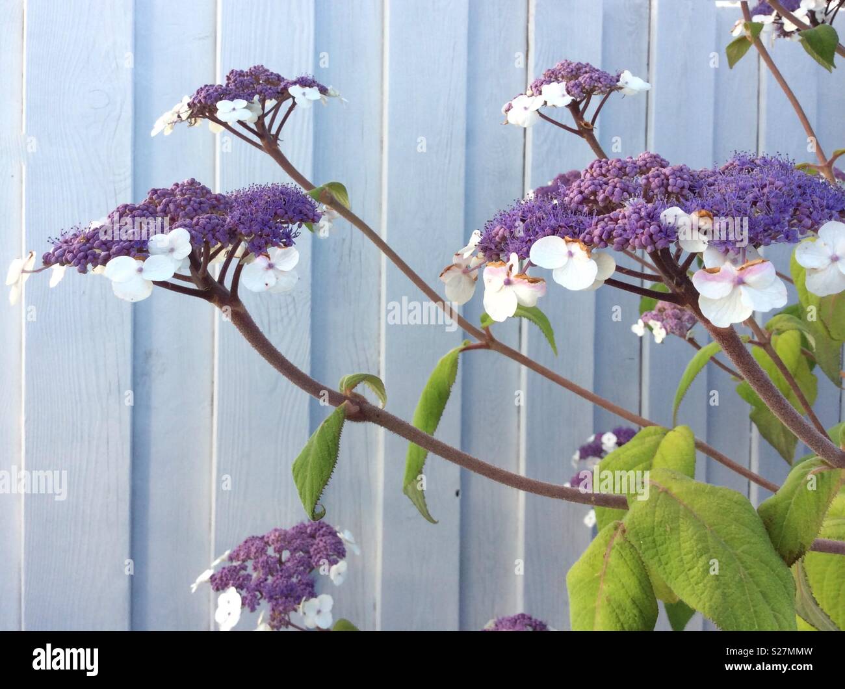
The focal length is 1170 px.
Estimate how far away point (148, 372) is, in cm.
81.2
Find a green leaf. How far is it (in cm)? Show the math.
Position in the image: (429, 424)
Edges: (411, 500), (456, 346)
Apparent size = √((456 - 411)² + (500 - 346)²) = 160 px
Actual size ≈ 8.8 cm
Depth = focal length · actual size / apparent size = 1170 · 8.8 / 160 = 64.3 cm
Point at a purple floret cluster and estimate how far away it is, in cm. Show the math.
Position in the image: (192, 215)
Edges: (52, 242), (316, 205)
Apparent size = √((316 - 52)² + (242 - 205)²) = 267 px
Actual size ≈ 11.9 cm
Depth = focal length · actual size / apparent size = 1170 · 11.9 / 267 = 52.1 cm
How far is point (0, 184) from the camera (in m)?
0.795
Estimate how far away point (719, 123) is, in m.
0.902
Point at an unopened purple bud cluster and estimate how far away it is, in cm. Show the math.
Position in the image: (279, 567)
Edges: (214, 589), (338, 537)
Apparent size = √((338 - 214)² + (589 - 537)²) = 134 px
Actual size ≈ 8.2 cm
Depth = focal length · actual size / apparent size = 1170 · 8.2 / 134 = 71.6 cm
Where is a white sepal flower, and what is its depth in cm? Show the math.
Position in the image: (738, 292)
Edges: (698, 298), (785, 285)
Apparent size = √((785 - 698)² + (298 - 285)²) = 88 px
Actual size ≈ 3.3 cm
Depth = focal length · actual size / apparent size = 1170 · 3.3 / 88 = 43.9 cm
